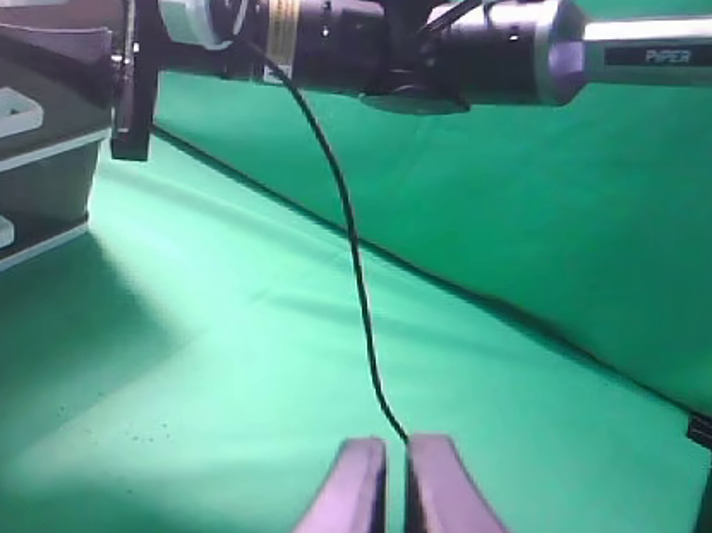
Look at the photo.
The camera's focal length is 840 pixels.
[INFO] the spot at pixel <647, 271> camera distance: 0.74 metres
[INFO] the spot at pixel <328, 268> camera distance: 0.83 metres
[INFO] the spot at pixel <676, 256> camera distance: 0.72 metres
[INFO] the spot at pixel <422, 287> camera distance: 0.84 metres
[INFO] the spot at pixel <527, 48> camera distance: 0.42 metres
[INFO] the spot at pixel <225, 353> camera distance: 0.67 metres
